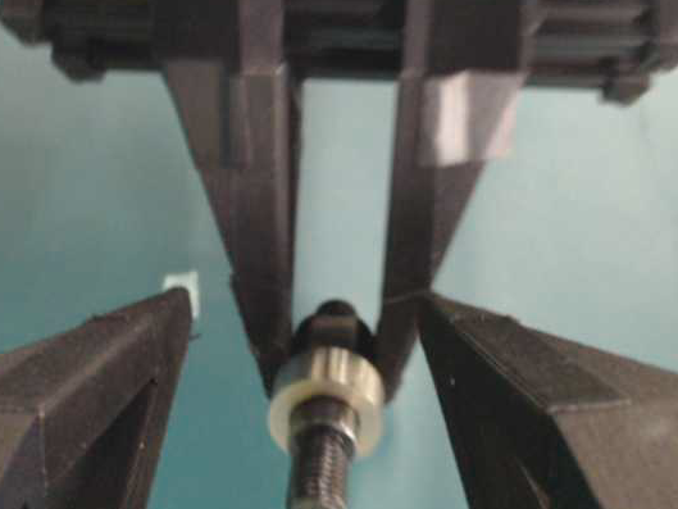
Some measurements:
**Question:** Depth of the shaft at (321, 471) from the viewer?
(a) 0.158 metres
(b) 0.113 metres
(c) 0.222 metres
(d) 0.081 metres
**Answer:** (a)

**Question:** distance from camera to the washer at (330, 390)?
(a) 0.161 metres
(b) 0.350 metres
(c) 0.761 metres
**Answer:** (a)

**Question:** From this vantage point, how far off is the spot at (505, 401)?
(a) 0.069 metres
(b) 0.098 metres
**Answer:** (b)

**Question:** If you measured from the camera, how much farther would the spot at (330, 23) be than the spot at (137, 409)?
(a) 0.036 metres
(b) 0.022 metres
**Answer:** (a)

